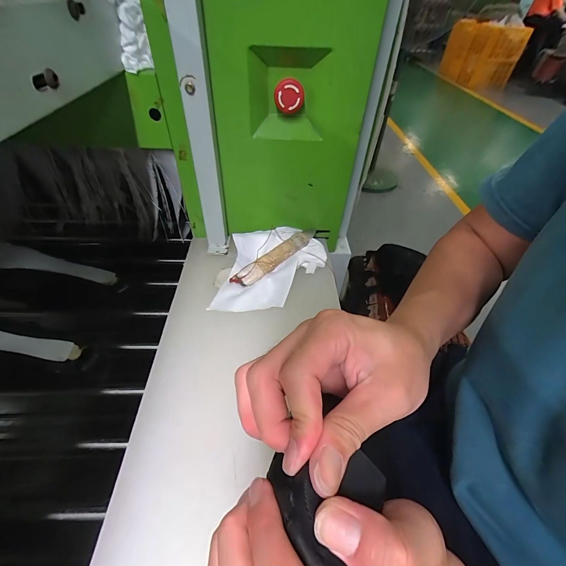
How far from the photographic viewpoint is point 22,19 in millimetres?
206

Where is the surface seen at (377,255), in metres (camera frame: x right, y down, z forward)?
(0.255, -0.075, 0.782)

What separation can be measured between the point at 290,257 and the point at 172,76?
0.945 ft

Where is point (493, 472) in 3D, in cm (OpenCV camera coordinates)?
(20.4, 18.3, 28.1)

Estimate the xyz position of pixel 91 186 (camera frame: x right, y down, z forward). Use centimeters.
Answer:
(-29.9, -15.2, 45.4)

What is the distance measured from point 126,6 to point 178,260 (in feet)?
1.173

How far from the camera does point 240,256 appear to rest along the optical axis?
1.546 feet

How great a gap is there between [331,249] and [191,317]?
0.287 m

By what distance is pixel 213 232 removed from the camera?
1.587ft

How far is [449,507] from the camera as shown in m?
0.330

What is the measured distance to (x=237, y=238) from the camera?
474 millimetres

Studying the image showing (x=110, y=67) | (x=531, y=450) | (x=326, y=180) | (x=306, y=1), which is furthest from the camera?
(x=326, y=180)

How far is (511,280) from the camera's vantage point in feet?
0.924

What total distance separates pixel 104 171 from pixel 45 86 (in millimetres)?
242

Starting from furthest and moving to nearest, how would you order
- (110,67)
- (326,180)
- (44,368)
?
(326,180) > (44,368) > (110,67)

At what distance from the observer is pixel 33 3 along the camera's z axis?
0.212 metres

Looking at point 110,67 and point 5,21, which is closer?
point 5,21

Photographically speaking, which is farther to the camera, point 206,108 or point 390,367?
point 206,108

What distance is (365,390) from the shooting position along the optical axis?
17.7 cm

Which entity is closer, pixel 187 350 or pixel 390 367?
pixel 390 367

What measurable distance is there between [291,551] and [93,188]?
519 millimetres

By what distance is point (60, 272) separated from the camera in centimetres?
44.5

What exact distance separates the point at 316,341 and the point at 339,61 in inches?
16.11
